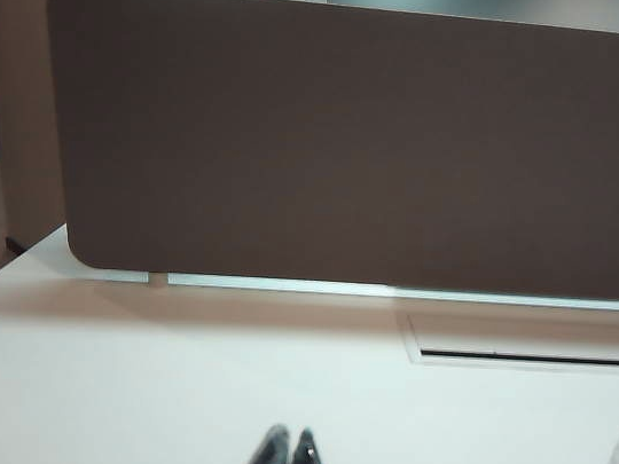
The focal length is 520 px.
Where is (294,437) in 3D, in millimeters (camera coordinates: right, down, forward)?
(-13, 171, 433)

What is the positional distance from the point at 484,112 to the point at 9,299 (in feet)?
1.951

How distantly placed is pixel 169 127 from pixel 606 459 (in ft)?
1.798

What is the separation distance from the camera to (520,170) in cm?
60.8

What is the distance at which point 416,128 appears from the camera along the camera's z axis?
0.595 m

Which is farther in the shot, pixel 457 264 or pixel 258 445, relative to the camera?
pixel 457 264

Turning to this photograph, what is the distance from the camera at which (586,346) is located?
1.966 ft

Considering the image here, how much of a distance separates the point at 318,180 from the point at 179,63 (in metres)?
0.199

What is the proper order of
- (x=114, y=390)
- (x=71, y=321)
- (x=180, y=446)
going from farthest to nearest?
1. (x=71, y=321)
2. (x=114, y=390)
3. (x=180, y=446)

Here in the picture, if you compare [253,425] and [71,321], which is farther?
[71,321]

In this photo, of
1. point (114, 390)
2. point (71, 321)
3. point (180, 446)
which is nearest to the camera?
point (180, 446)

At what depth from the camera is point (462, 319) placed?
2.127 feet

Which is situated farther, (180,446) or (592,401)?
(592,401)

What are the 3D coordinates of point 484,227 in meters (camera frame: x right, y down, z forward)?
(0.219, -0.006, 0.641)

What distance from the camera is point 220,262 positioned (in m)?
0.678

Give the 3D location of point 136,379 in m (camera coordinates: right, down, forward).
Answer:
(-0.162, 0.139, 0.500)

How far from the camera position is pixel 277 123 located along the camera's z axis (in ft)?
1.975

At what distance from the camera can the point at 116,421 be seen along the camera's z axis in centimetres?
44.3

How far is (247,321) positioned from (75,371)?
185 millimetres

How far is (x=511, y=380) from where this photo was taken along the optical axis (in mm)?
524

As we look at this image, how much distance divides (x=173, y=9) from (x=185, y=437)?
42.3cm

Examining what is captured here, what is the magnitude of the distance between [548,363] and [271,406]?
1.022 feet

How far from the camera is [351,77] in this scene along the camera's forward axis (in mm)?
577
